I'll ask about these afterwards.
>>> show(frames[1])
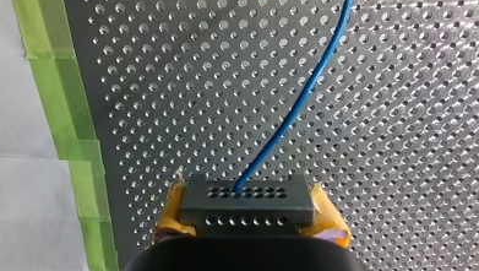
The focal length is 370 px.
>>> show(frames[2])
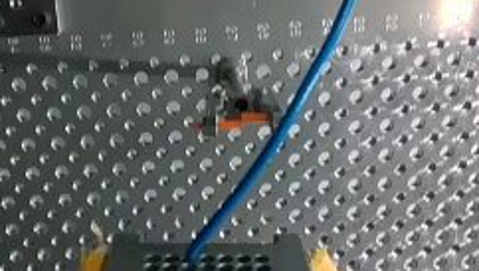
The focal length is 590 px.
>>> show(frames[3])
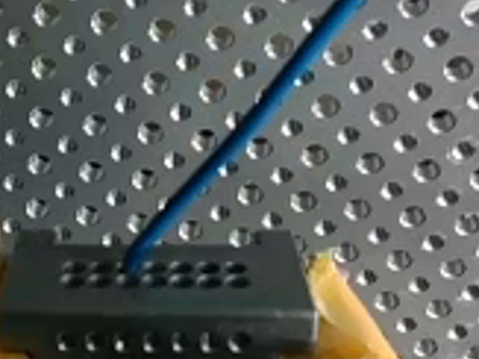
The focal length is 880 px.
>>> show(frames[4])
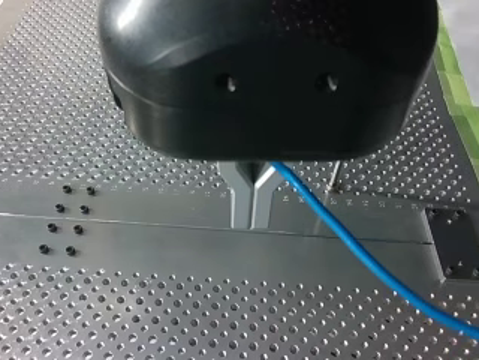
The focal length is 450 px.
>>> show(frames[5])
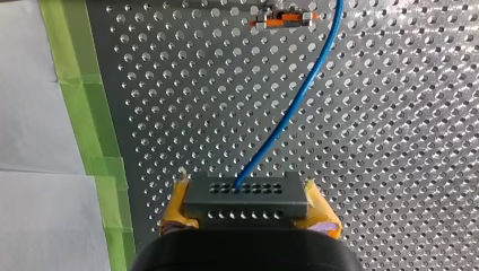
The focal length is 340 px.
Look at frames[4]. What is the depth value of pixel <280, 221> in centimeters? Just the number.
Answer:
55.3
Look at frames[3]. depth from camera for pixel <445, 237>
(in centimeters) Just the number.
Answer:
34.3
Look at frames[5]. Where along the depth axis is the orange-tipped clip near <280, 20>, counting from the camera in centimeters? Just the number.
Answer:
20.0
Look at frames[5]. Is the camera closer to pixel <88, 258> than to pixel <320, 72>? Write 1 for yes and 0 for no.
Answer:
0
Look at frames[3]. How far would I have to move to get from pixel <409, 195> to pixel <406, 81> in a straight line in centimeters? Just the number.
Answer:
4.6
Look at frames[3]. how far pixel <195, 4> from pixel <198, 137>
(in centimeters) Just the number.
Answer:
5.1
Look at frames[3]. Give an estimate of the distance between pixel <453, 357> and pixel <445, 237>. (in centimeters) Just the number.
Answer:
6.0
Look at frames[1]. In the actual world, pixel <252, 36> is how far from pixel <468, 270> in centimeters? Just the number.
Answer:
42.9
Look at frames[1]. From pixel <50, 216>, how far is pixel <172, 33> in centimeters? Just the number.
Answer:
28.7
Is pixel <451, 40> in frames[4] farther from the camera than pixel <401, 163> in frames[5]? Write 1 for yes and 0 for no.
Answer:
1
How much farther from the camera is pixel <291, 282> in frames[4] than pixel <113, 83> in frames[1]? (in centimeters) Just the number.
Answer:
10.0
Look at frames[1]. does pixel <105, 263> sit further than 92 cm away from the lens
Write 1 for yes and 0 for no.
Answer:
0
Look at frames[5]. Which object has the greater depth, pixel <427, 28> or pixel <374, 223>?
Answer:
pixel <374, 223>
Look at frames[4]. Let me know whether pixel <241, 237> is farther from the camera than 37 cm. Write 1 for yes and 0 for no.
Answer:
1
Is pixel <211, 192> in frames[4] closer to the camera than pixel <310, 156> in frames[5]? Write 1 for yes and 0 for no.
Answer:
0
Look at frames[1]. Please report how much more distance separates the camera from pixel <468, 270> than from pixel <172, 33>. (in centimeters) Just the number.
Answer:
12.2
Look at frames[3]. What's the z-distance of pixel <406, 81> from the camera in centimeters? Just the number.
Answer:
30.9
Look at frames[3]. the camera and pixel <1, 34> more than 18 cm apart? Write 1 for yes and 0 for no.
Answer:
1
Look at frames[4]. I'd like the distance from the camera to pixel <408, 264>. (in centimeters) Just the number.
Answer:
52.2
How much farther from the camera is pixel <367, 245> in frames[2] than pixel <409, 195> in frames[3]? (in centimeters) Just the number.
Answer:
8.9
